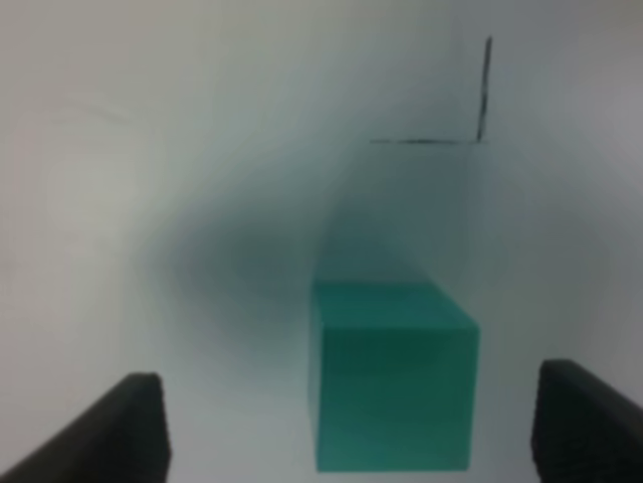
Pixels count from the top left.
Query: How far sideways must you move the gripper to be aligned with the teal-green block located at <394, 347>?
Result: Approximately 0.6 inches to the right.
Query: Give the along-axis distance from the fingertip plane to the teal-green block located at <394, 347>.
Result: Something like 1.0 inches.
